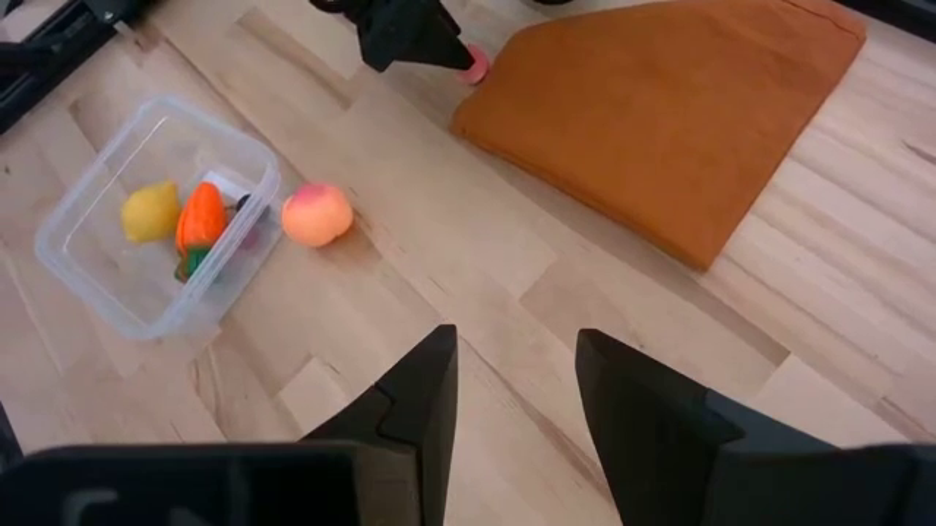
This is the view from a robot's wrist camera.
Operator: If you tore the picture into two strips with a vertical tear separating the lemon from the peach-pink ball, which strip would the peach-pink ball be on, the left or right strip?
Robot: Right
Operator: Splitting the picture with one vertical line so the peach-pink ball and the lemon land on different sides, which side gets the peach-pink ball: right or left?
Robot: Right
